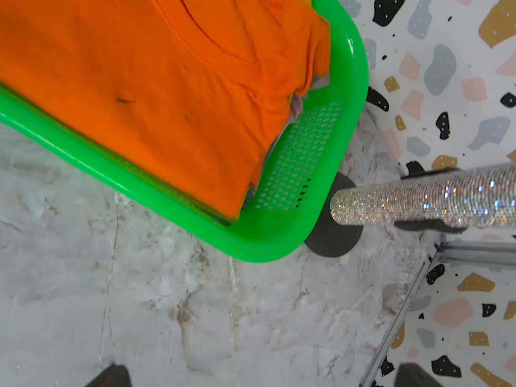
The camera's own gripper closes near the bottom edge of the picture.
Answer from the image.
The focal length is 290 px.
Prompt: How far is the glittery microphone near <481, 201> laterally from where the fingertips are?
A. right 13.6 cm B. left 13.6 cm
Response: A

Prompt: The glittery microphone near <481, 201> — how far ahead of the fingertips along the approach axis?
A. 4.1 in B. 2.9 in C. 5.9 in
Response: A

